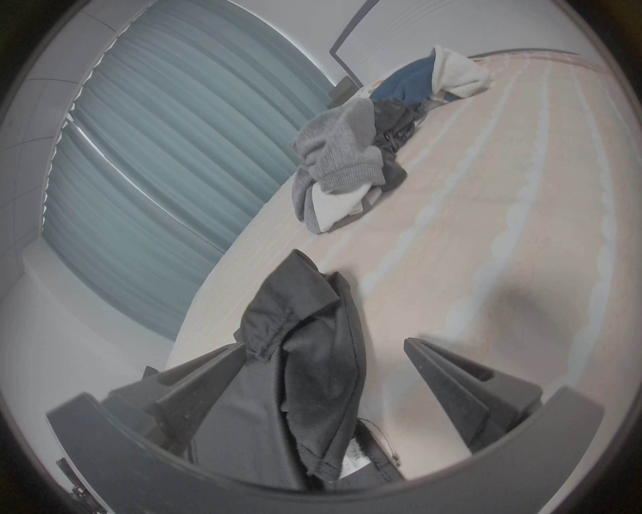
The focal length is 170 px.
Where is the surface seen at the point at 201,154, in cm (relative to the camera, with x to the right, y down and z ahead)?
(-90.7, -78.3, 103.9)

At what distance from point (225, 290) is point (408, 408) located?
0.551m

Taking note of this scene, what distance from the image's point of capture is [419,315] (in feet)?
0.338

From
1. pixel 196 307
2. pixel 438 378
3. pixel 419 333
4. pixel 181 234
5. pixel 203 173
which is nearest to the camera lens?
pixel 438 378

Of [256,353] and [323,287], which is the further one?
[256,353]

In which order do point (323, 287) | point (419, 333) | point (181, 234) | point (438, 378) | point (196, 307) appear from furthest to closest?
point (181, 234) → point (196, 307) → point (323, 287) → point (419, 333) → point (438, 378)

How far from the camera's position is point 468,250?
100 mm

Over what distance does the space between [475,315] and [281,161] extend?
1.467 meters

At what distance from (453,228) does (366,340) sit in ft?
0.365

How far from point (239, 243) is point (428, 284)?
0.940 meters

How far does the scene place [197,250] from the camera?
1368 mm

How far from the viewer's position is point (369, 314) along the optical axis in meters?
0.130

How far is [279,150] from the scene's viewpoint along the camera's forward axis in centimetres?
120.0

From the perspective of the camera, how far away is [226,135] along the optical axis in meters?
1.034

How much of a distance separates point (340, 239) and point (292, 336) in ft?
0.420

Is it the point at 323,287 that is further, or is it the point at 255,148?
the point at 255,148

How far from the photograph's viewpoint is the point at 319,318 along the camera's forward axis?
14.8 centimetres

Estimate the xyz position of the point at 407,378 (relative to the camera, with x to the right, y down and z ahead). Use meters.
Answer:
(0.052, 0.072, 0.084)

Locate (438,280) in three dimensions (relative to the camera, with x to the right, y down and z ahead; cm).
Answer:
(8.2, 1.6, 10.7)

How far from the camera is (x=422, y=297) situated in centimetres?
10.9

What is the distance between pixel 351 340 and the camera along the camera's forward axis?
0.118 metres

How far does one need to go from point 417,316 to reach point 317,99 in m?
1.618

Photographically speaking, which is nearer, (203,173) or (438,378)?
(438,378)
